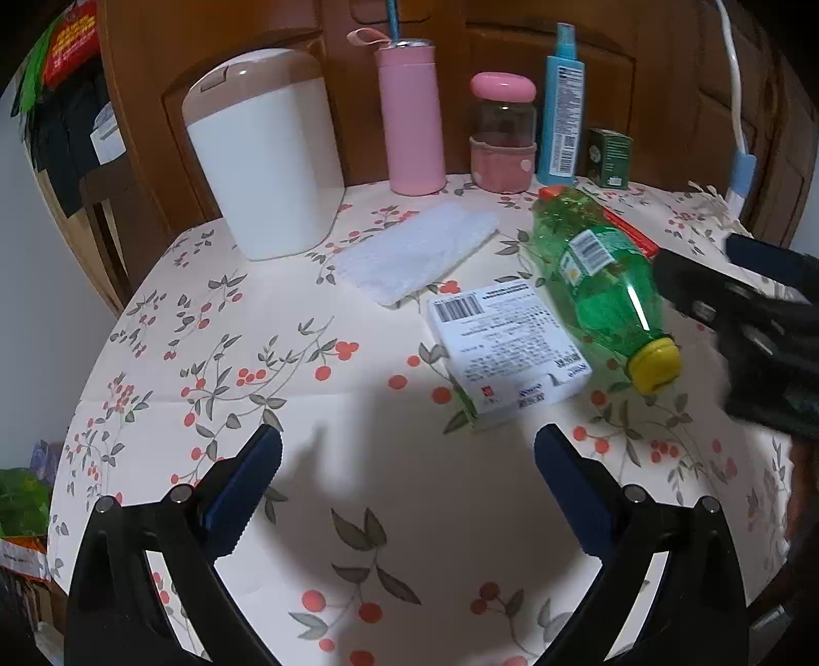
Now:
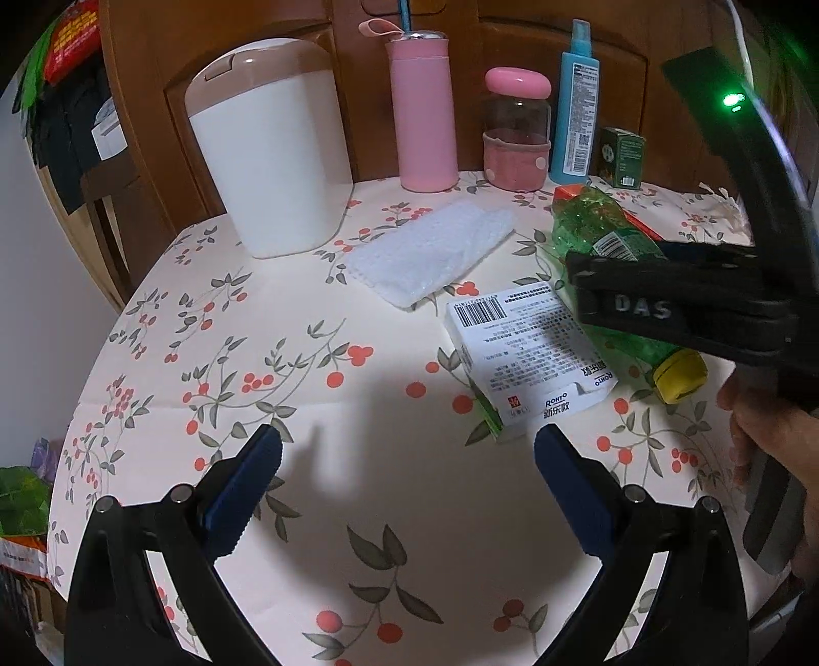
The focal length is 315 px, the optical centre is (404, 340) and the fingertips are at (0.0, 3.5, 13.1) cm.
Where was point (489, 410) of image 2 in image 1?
[465, 400]
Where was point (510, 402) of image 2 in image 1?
[483, 392]
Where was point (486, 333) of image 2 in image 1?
[463, 327]
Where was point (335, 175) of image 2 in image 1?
[327, 180]
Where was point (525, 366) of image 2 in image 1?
[499, 358]
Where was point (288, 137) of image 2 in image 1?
[281, 145]
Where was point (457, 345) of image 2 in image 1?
[437, 339]
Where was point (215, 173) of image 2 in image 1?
[211, 179]
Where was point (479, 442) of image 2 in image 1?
[456, 430]
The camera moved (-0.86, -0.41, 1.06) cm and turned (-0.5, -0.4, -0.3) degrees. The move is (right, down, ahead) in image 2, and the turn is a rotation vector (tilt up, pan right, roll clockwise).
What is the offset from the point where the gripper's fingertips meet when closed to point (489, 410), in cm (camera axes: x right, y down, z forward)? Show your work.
Same point in image 1: (465, 400)
Lens distortion: too large to triangulate
Estimated depth ≈ 13.6 cm
Right of the camera ≈ 3.8 cm
Down from the camera ≈ 3.2 cm
From the fingertips = (right, down, depth) - fingertips = (3.8, 3.2, 13.6) - (0.0, 3.5, 13.1) = (3.8, -0.3, 0.5) cm
Would the fingertips close on that exact spot? maybe
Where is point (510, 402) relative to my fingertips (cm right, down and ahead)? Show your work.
Same point in image 1: (483, 392)
Lens distortion: too large to triangulate
Estimated depth ≈ 13.1 cm
Right of the camera ≈ 4.7 cm
Down from the camera ≈ 2.7 cm
From the fingertips = (right, down, depth) - fingertips = (4.7, 2.7, 13.1) - (0.0, 3.5, 13.1) = (4.7, -0.8, 0.0) cm
Would the fingertips close on that exact spot? maybe
